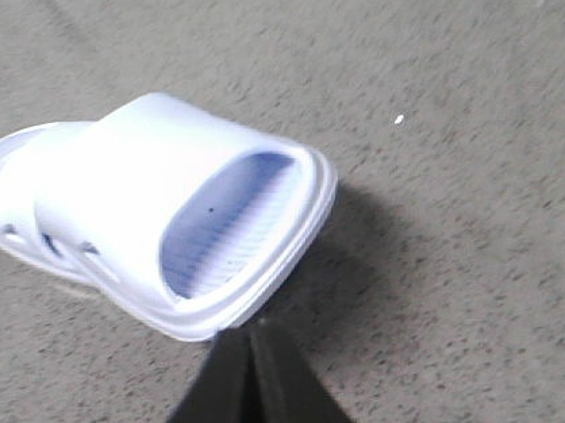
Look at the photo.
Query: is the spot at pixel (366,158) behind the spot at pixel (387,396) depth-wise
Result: yes
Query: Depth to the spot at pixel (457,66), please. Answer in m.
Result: The camera is separated from the spot at pixel (457,66) by 0.368 metres.
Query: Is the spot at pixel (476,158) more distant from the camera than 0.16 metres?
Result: yes
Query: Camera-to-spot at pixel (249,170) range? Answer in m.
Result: The distance between the camera and the spot at pixel (249,170) comes out to 0.264 metres.
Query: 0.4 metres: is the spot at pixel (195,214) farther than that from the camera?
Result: no
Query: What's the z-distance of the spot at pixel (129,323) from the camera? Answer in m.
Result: The spot at pixel (129,323) has a depth from the camera of 0.346 metres.
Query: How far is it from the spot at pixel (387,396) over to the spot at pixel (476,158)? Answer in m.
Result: A string stretched from the spot at pixel (387,396) to the spot at pixel (476,158) would measure 0.124 metres.
